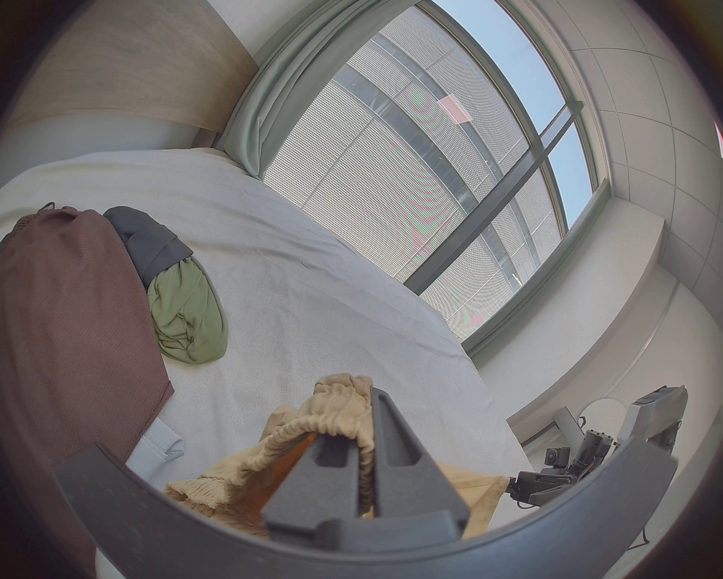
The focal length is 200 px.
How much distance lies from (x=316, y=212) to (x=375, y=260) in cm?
53.6

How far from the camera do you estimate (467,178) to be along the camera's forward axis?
1.186 m

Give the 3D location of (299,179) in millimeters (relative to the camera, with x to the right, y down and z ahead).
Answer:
(-358, -642, 1020)

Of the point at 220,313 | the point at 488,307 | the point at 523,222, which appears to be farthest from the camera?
the point at 488,307

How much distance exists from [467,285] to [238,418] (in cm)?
176.4

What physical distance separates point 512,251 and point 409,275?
100.2 cm

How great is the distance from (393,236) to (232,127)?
1.154m

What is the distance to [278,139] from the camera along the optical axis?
0.783 metres

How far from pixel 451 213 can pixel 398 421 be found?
1539mm

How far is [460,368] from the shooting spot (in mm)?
864

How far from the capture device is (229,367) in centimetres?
20.5

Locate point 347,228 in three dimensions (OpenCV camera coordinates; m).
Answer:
(-0.090, -0.396, 1.238)

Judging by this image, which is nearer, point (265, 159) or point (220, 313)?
point (220, 313)

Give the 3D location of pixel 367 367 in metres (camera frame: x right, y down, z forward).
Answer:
(0.013, 0.165, 0.398)

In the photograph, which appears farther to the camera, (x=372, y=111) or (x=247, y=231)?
(x=372, y=111)

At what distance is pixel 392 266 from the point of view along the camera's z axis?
147.3 cm

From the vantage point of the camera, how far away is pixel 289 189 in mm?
1034

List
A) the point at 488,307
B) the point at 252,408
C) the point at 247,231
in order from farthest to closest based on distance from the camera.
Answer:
the point at 488,307 → the point at 247,231 → the point at 252,408

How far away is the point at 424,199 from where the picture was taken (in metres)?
1.222

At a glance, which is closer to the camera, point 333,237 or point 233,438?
point 233,438

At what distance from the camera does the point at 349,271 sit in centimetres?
78.1

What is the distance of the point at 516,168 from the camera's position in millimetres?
1119

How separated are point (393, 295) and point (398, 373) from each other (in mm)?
535
